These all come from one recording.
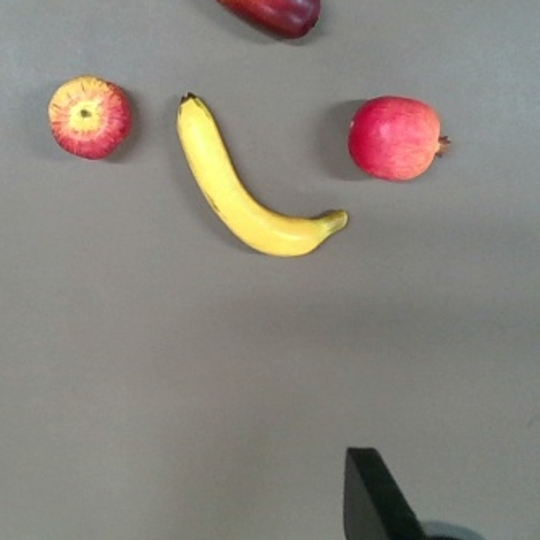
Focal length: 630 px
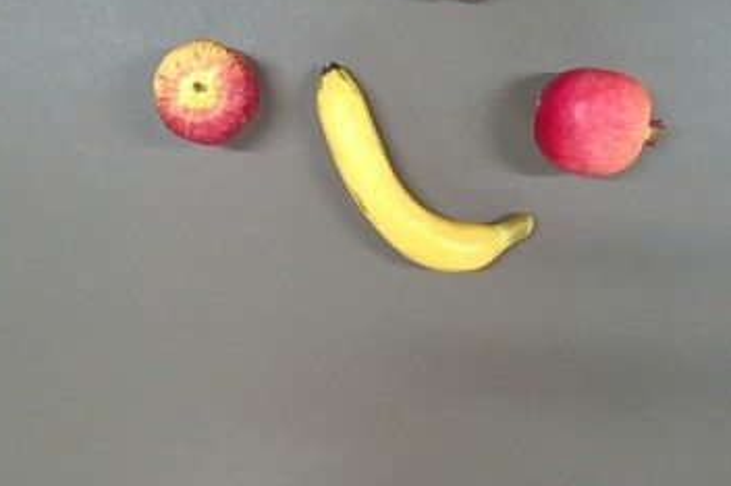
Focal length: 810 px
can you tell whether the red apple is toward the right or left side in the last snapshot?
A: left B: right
A

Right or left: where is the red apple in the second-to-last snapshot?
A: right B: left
B

